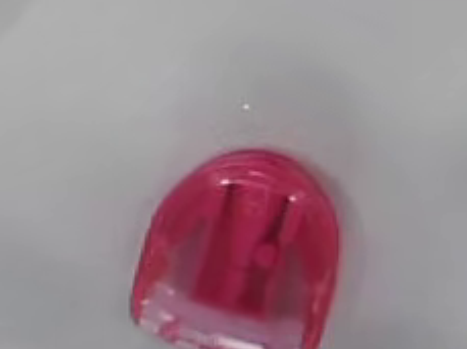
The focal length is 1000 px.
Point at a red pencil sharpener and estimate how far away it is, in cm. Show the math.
Location: (237, 258)
Endpoints: (148, 231), (337, 278)
Size in the image = √((337 − 148)² + (278 − 231)²) = 195 px
True size ≈ 3.6 cm
Depth = focal length × true size / size in the image = 1000 × 3.6 / 195 = 18.5 cm
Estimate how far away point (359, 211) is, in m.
0.194
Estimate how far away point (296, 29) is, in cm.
19.2
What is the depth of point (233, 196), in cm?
18.3
